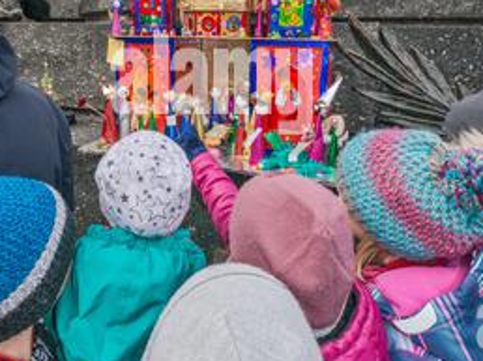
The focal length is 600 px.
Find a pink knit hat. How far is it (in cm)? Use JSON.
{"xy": [296, 242], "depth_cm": 88.7}
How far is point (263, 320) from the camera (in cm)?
67.3
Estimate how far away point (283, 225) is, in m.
0.906
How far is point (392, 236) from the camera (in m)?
1.053
